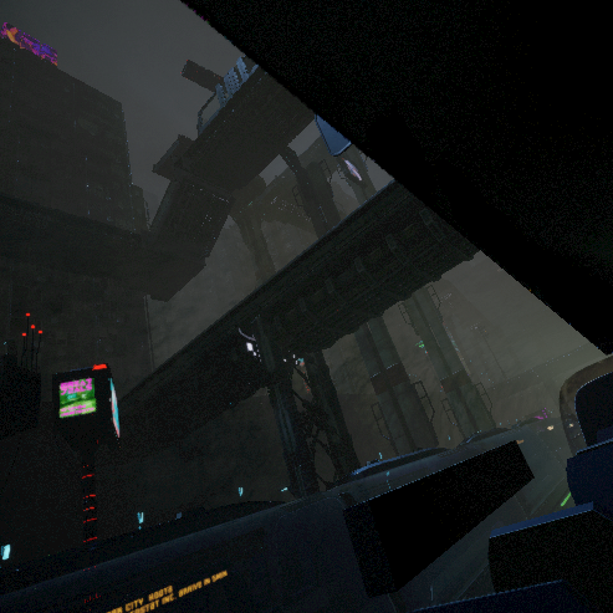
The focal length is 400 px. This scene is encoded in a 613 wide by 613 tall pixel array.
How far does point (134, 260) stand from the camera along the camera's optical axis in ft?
109

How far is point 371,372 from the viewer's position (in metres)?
23.8

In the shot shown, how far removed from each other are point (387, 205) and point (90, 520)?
1144 centimetres

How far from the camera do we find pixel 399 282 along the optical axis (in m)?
13.3

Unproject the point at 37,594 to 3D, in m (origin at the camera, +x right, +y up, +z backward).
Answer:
(-10.93, -11.82, -18.08)

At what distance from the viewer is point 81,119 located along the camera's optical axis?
5092 centimetres

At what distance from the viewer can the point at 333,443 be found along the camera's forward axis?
16252 mm

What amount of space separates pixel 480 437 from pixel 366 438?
2426cm

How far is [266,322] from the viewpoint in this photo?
637 inches

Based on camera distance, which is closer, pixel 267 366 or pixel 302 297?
pixel 302 297

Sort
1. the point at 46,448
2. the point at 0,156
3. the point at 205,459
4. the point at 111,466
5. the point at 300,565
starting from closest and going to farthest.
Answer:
1. the point at 300,565
2. the point at 46,448
3. the point at 111,466
4. the point at 205,459
5. the point at 0,156

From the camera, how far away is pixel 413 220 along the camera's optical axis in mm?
12241

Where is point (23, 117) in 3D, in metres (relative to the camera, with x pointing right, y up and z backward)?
(-30.95, 20.92, -46.01)

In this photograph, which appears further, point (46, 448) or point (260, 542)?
point (260, 542)

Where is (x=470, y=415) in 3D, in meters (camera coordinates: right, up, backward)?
(12.46, -8.23, -29.41)

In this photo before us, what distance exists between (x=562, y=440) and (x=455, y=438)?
3325 centimetres

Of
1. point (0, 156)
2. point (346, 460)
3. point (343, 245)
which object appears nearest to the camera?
point (343, 245)

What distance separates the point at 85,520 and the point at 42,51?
223 feet

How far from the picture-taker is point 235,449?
1113 inches

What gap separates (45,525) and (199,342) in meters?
11.2

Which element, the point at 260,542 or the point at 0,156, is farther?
the point at 0,156

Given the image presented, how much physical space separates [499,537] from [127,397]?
846 inches

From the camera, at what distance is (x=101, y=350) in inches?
1422
